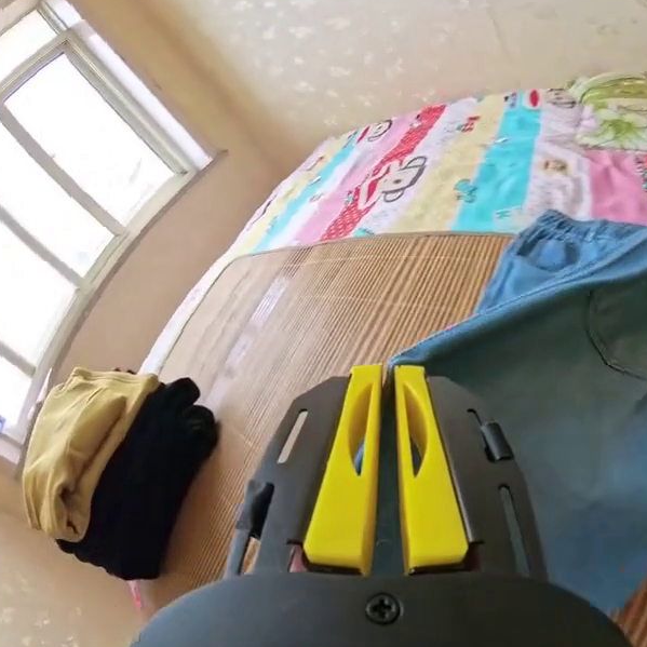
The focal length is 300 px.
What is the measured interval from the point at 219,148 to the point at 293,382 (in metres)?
1.620

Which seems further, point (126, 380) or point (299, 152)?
point (299, 152)

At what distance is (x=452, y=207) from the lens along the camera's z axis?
53.3 centimetres

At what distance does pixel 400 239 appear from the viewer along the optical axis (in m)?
0.554

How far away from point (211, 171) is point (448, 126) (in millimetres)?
1266

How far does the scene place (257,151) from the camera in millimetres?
1677

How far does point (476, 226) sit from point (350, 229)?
0.304 meters

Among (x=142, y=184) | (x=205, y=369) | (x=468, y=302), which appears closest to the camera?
(x=468, y=302)

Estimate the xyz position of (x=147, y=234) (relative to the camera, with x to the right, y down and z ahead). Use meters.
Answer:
(-0.899, -0.467, 1.421)

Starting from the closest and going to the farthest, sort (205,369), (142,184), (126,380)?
(126,380)
(205,369)
(142,184)

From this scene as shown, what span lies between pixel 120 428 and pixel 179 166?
1671 millimetres

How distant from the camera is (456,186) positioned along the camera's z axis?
0.570 metres

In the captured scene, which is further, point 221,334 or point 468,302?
point 221,334

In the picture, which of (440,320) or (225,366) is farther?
(225,366)

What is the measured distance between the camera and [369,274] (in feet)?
1.780

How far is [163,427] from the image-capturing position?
0.489 m

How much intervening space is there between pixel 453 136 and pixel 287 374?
77.7cm

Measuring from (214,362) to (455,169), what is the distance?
2.357ft

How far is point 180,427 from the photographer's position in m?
0.506

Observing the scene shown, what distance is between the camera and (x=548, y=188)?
1.382 ft

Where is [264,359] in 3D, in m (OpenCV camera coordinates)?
(-0.117, 0.067, 0.593)

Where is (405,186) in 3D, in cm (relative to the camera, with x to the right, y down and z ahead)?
(18.3, -33.5, 68.3)

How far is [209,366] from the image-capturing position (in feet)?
2.366
